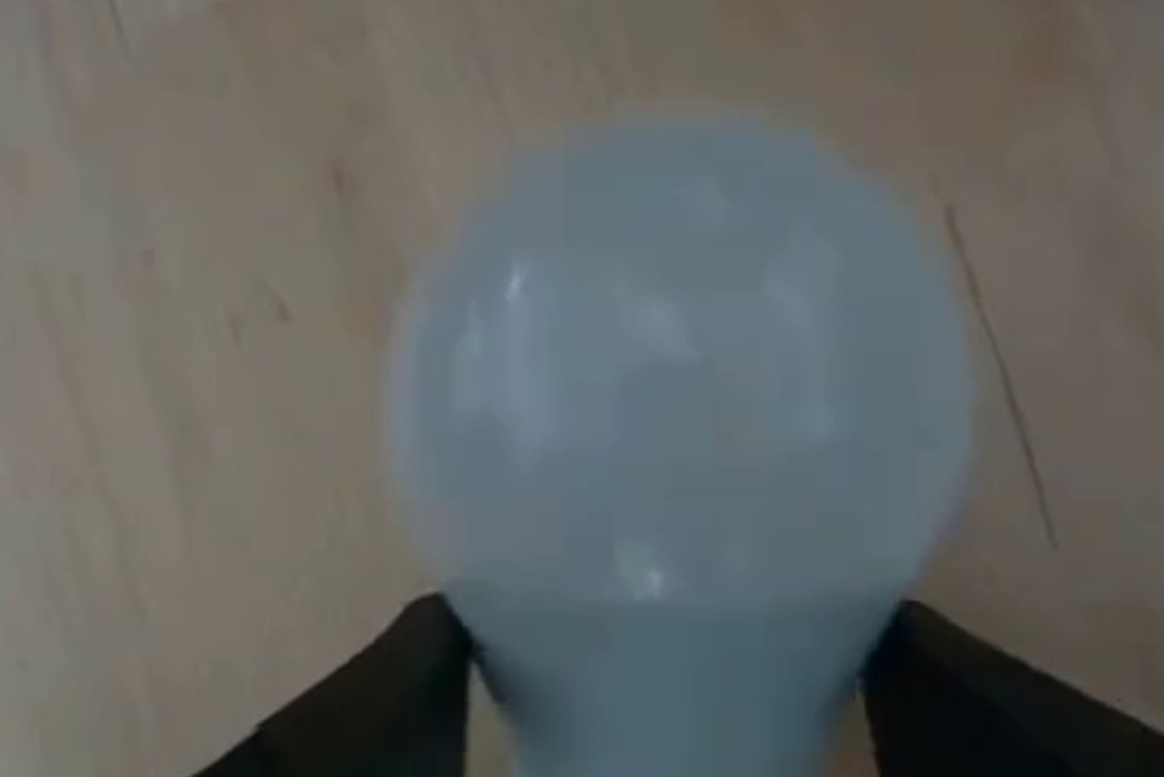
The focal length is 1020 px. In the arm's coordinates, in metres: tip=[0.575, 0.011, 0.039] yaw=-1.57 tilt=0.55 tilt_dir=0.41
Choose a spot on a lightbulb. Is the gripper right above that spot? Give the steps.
Lightbulb: at (677, 372)
Where the gripper would land: (665, 647)
Offset right in the picture ~ 0.003 m
Offset up in the picture ~ 0.028 m
Picture right, in the arm's axes = (cos(yaw), sin(yaw)) = (cos(-1.57), sin(-1.57)) = (0.001, -1.000)
Picture up, in the arm's axes = (-sin(yaw), cos(yaw)) = (1.000, 0.001)
Move = offset right * picture right + offset up * picture up = 0.003 * (0.001, -1.000) + 0.028 * (1.000, 0.001) = (0.028, -0.003) m
Target = tip + move = (0.575, 0.011) + (0.028, -0.003) = (0.603, 0.008) m
Length of the move = sqrt(0.028**2 + (-0.003)**2) = 0.028 m
Lined up (within 0.02 m)? 0.028 >= 0.02, so no
